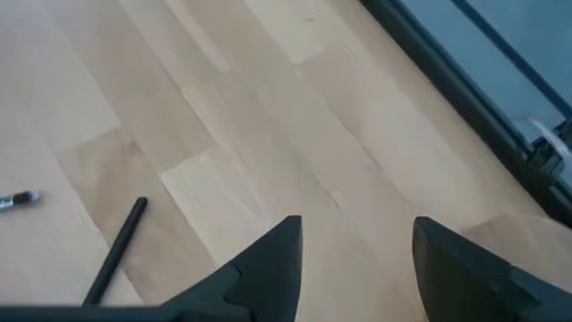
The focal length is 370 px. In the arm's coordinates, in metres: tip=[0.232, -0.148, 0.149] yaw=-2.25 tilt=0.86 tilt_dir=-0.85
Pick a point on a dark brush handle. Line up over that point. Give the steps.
Dark brush handle: pixel (115, 252)
Spot straight below the gripper: (296, 310)
Offset right in the image ≈ -0.116 m
Offset up in the image ≈ 0.030 m
Image right, in the arm's axes = (cos(yaw), sin(yaw)) = (cos(-2.25), sin(-2.25)) = (-0.628, -0.778)
Image up, in the arm's axes = (-sin(yaw), cos(yaw)) = (0.778, -0.628)
Move = offset right · image right + offset up · image up = -0.116 · (-0.628, -0.778) + 0.030 · (0.778, -0.628) = (0.096, 0.071) m
New position = tip + move = (0.232, -0.148) + (0.096, 0.071) = (0.328, -0.077) m
Distance to move = √(0.096² + 0.071²) = 0.119 m
Lined up to begin with (within 0.02 m)? 0.119 ≥ 0.02, so no
